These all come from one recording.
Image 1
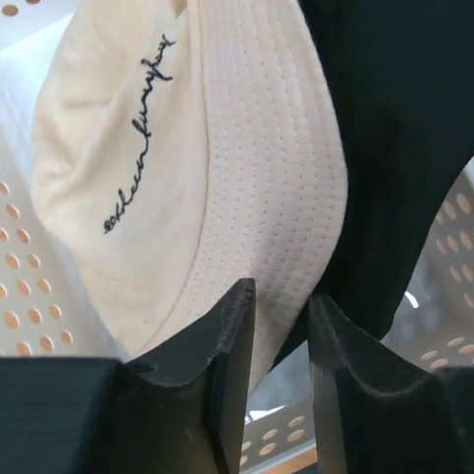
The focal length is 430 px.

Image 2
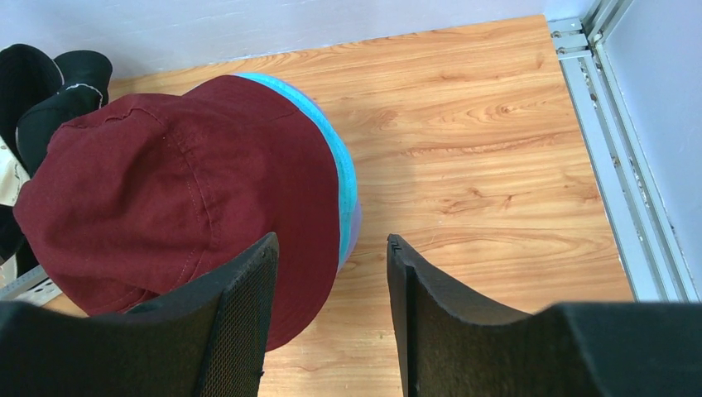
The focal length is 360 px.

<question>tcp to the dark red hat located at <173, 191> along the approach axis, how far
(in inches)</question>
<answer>~2.1 in.</answer>
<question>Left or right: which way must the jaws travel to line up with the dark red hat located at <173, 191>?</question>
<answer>Left.</answer>
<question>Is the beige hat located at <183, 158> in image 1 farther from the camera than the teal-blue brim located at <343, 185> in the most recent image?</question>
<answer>No.</answer>
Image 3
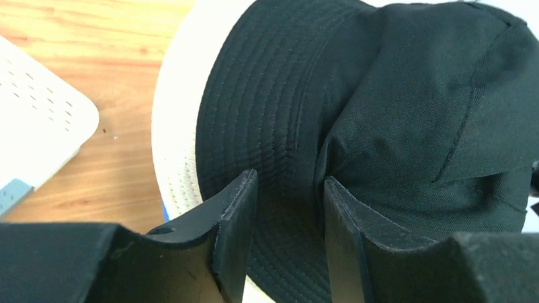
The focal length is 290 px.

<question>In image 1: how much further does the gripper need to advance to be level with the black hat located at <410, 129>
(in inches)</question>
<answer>~0.9 in.</answer>
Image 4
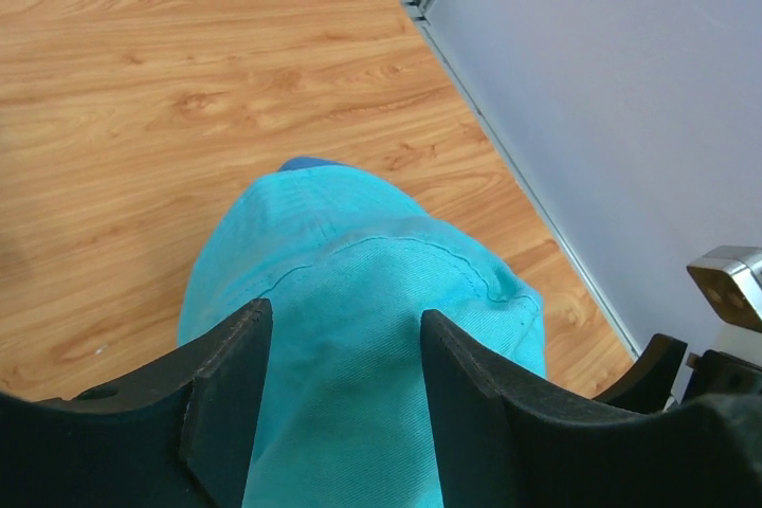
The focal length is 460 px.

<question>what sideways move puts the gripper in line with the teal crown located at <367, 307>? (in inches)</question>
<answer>0.3 in to the right.</answer>
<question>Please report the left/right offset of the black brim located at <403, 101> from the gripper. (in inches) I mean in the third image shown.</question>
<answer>2.0 in to the right.</answer>
